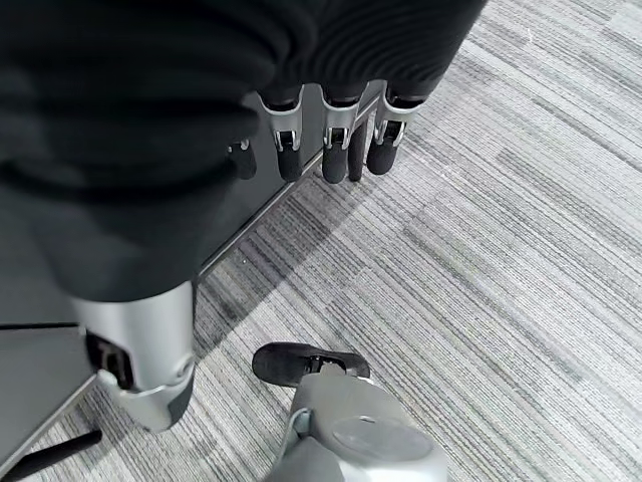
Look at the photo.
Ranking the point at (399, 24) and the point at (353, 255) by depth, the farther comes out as the point at (353, 255).
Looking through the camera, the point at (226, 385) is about 55.2 cm away.
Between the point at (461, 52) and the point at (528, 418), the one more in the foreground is the point at (528, 418).
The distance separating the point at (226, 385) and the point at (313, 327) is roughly 18.2 cm.
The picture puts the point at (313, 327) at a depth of 55.3 cm.
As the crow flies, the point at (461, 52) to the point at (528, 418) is 67.7 cm.
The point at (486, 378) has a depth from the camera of 50.1 cm.
